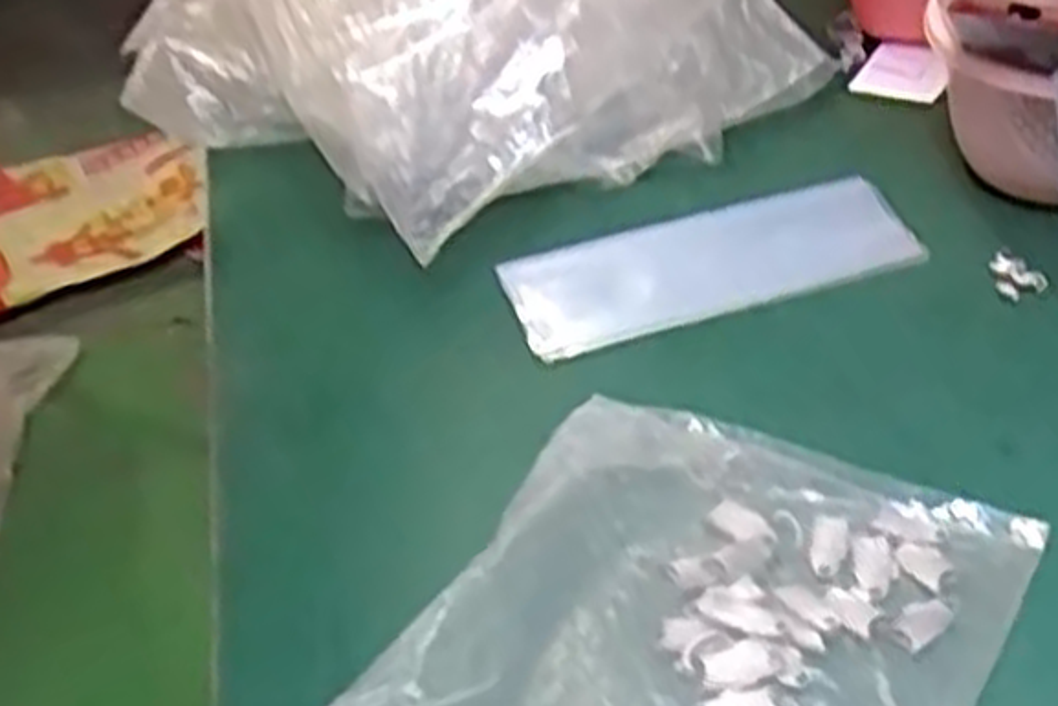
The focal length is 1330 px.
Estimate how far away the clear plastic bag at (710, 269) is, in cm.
65.5
